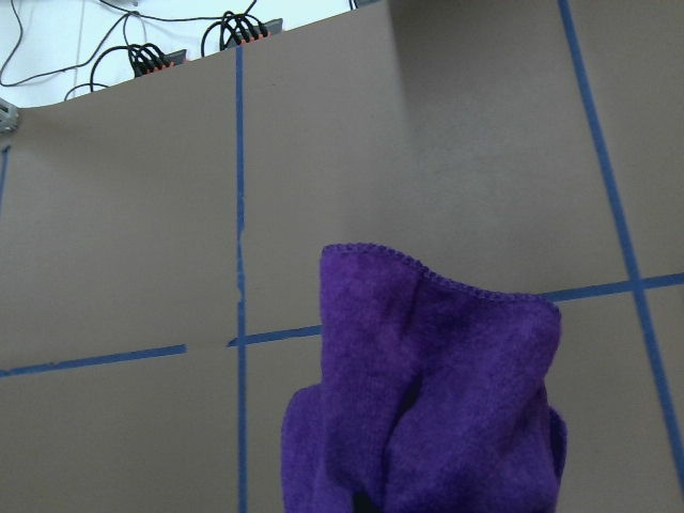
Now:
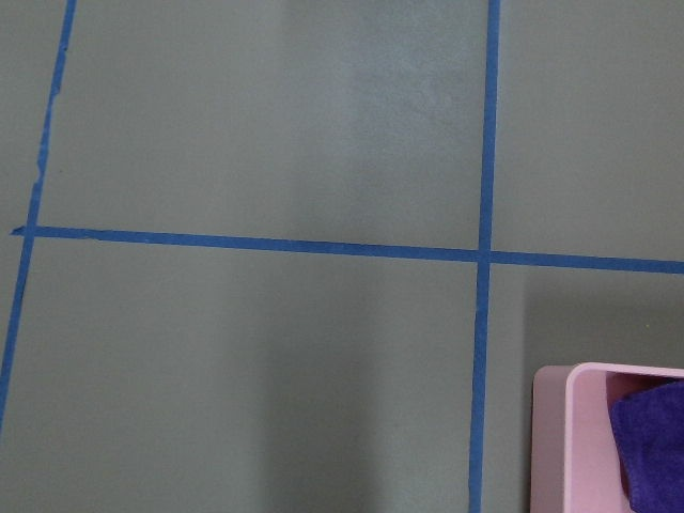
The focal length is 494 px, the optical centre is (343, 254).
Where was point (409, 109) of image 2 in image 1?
[532, 176]
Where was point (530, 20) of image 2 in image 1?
[617, 82]
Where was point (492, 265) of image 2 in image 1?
[646, 291]
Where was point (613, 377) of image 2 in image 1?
out of view
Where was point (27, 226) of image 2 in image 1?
[238, 337]
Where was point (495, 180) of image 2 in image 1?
[627, 217]
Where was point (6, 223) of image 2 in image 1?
[222, 339]
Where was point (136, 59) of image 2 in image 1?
[298, 190]
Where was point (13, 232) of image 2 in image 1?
[229, 344]
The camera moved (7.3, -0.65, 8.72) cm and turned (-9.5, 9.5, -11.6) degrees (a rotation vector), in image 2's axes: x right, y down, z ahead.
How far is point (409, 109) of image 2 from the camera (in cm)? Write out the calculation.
Same point in image 1: (532, 176)
Lens distortion: small
Without the rotation = (532, 176) rotated by (9.5, -9.5, 11.6) degrees = (468, 127)
Disparity in x = 468 - 409 = 59 px
Pixels from centre = 468 - 343 = 125 px
Depth = (focal length × move right - pixels from centre × move ahead) / disparity = (494 × 7.3 - 125 × 8.72) / 59 = (3606.2 - 1090) / 59 = 2516.2 / 59 = 42.6 cm
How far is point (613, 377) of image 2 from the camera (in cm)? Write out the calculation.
Same point in image 1: out of view, so can't triangulate
Estimated depth ≈ 37.9 cm
